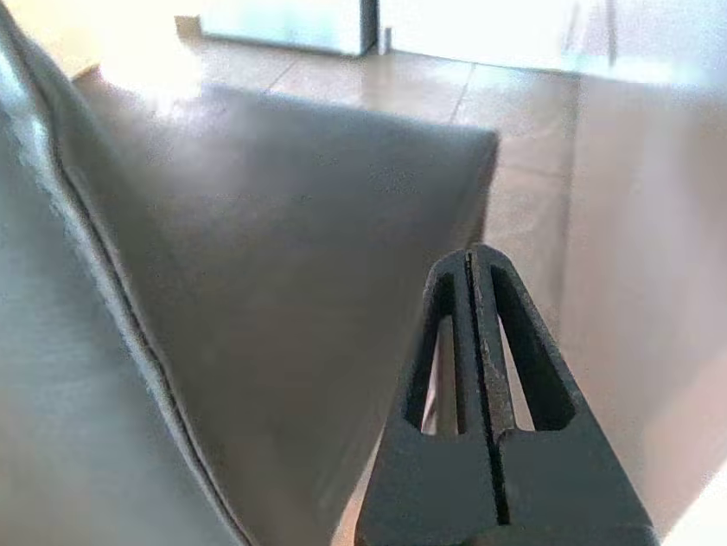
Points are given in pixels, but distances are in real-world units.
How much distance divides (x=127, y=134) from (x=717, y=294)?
1.463 ft

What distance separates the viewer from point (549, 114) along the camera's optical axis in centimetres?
175.1

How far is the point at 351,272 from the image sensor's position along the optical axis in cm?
35.5

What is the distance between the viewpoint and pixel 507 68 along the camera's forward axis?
6.467 ft

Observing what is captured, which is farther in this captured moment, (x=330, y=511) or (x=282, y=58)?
(x=282, y=58)

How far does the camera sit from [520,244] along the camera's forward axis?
1.277m

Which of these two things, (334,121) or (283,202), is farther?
(334,121)

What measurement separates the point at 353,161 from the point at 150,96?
0.217 metres

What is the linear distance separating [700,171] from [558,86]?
1772mm

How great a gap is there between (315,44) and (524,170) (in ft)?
3.201

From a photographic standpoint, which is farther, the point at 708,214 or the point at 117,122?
the point at 117,122

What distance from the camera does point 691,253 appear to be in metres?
0.293

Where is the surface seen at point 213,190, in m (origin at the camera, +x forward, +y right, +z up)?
(0.420, -0.106, 0.059)

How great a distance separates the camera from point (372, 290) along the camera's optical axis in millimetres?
344

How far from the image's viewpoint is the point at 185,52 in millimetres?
2077

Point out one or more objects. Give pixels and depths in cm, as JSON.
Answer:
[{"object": "seat", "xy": [285, 231], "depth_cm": 38.3}]

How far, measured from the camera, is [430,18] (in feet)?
6.389

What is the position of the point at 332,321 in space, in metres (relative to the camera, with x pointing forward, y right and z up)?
(0.326, -0.017, -0.028)
